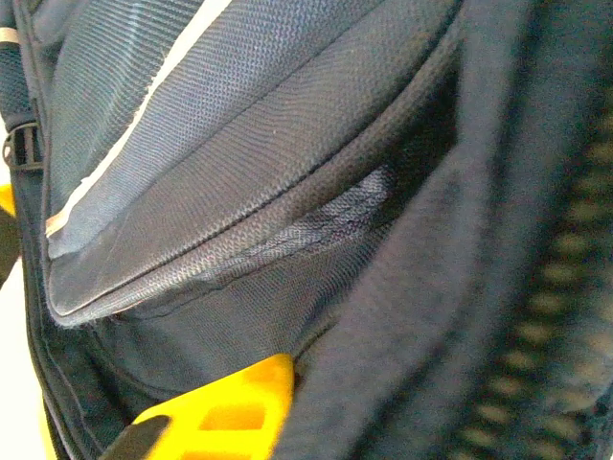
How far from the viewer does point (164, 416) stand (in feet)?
0.209

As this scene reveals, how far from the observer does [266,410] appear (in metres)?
0.066

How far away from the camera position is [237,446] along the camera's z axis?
57mm

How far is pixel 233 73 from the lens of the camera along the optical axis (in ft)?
0.318

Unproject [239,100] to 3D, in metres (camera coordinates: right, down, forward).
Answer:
(-0.017, -0.035, 0.098)

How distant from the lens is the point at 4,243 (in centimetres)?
24.0

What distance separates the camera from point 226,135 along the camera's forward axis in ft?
0.335

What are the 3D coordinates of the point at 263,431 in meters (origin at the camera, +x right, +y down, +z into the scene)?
(-0.007, 0.032, 0.060)

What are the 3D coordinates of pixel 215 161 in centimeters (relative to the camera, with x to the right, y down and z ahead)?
(-2.4, -1.9, 10.2)

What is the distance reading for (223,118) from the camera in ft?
0.335

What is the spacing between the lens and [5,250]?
241 mm

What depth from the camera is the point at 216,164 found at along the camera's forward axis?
101mm
